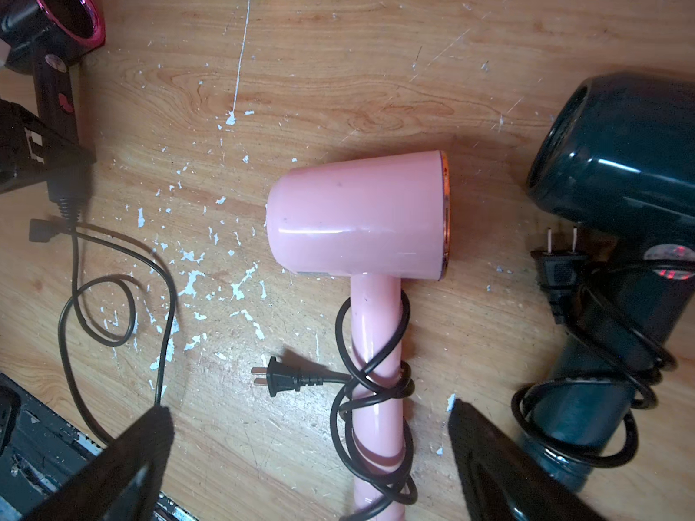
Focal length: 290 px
What's the spatial distance between point (482, 440) and the dark teal hair dryer at (644, 158) (m)? Just the number.
Answer: 0.150
When you look at this picture and think about how far things are from the camera, which would you say is nearer, the dark teal hair dryer at (644, 158) or the black hair dryer at (51, 80)?
Answer: dark teal hair dryer
please estimate depth for the pink hair dryer at (354, 216)
I need it in m. Just the number.
Answer: 0.173
Point (580, 100): more than 0.3 meters from the lens or not?
Answer: No.
For this image, determine the depth of point (482, 440). I need it in m. Just the number.
Answer: 0.085
